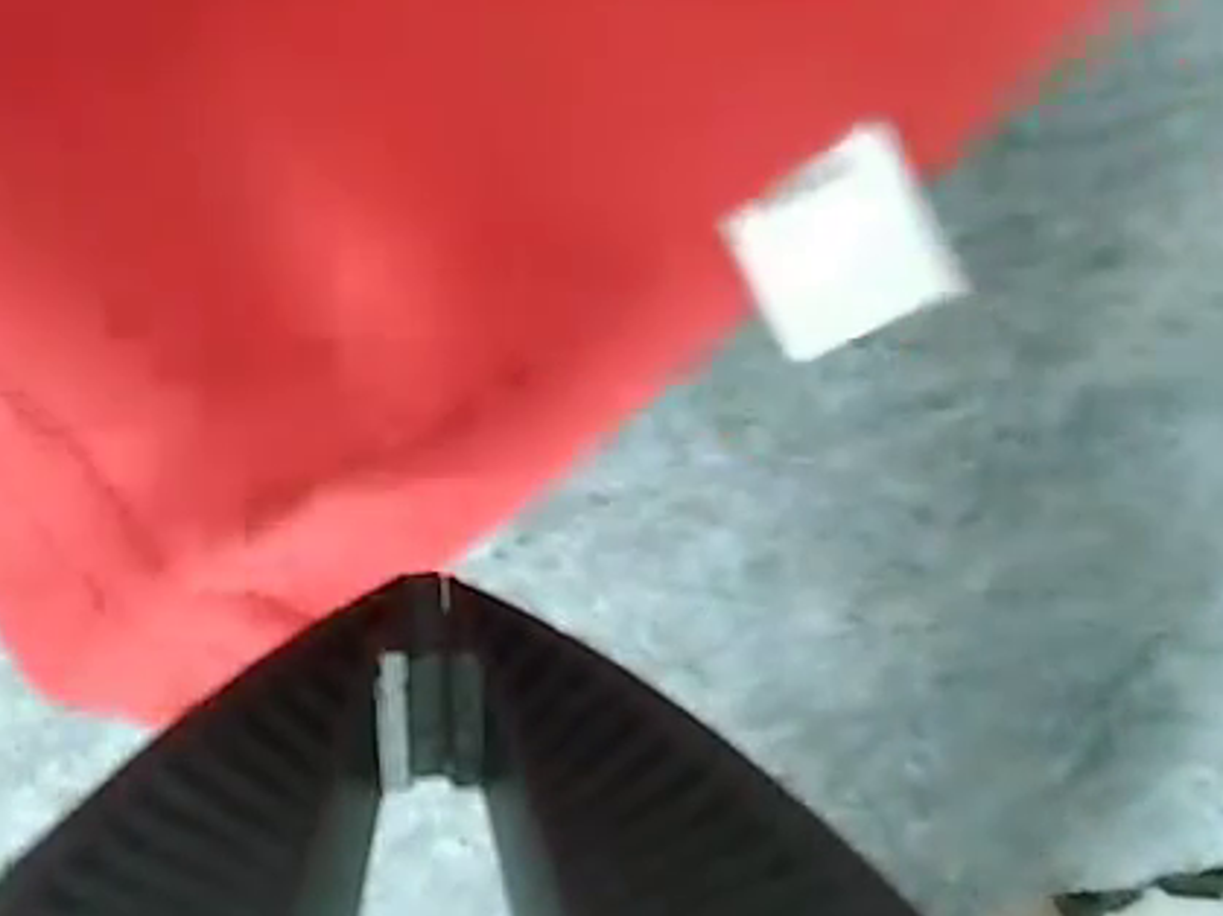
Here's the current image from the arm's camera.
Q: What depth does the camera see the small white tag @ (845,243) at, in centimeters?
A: about 13.7 centimeters
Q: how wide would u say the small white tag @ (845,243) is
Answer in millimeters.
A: about 20 millimeters
